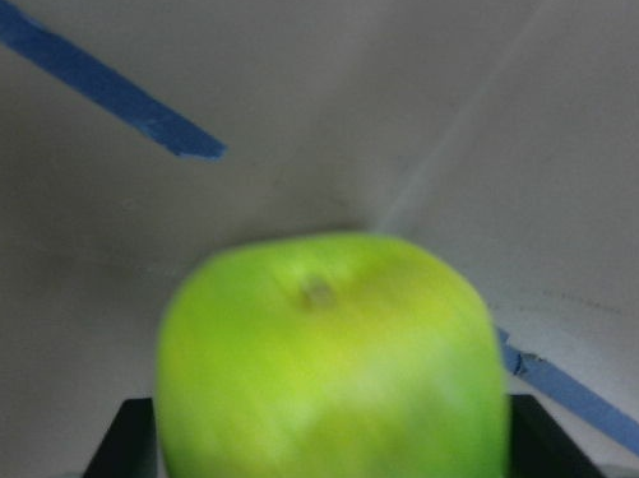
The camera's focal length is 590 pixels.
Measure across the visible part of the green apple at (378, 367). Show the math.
Actual size: about 9.7 cm
Edge pixels: (157, 367), (503, 367)
Apparent size = 503 - 157 = 346 px
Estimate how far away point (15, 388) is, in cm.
17.4
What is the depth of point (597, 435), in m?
0.206
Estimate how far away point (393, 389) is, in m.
0.144
